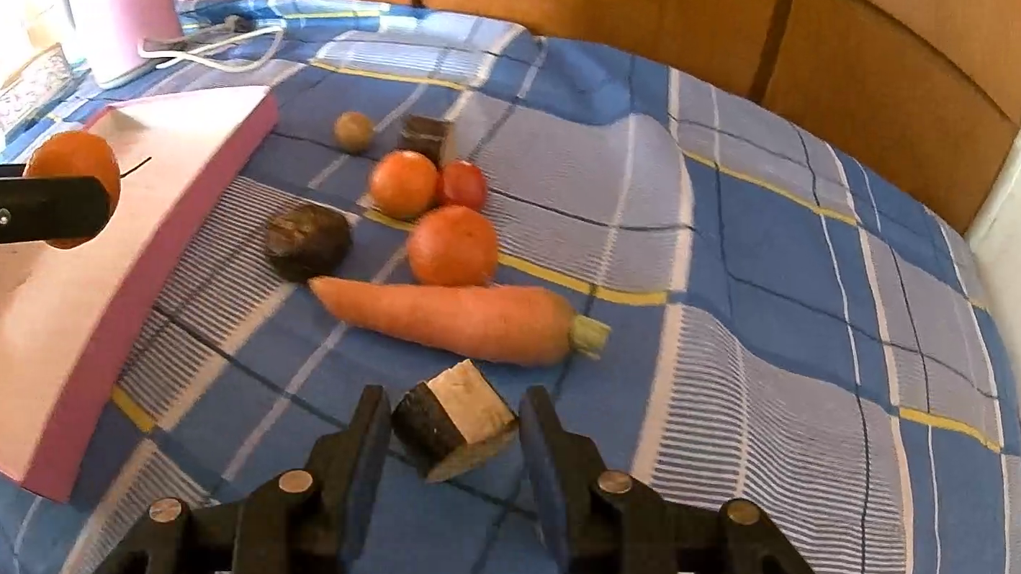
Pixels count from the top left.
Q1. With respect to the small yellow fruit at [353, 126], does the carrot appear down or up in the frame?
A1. Down.

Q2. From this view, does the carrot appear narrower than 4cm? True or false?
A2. True.

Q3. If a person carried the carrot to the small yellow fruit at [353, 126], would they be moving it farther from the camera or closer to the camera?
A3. Farther.

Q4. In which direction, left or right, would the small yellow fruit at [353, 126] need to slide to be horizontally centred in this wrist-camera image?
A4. Right.

